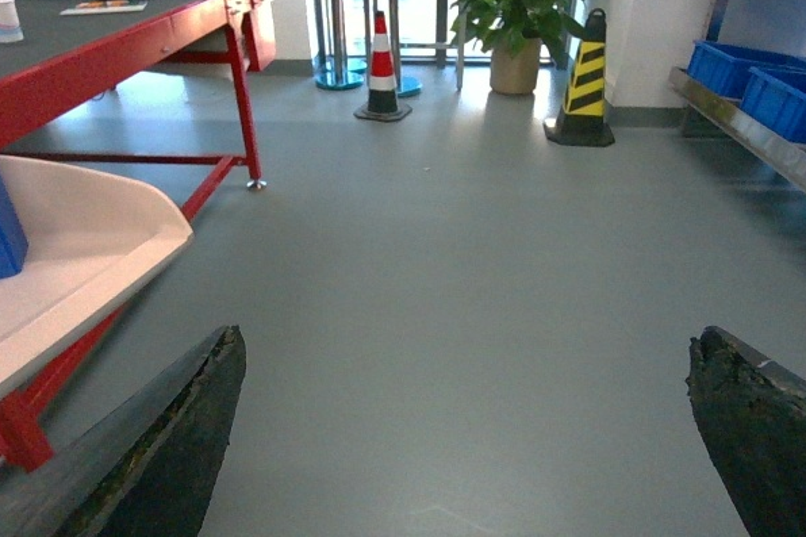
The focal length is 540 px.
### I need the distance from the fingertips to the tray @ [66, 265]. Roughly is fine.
approximately 274 millimeters

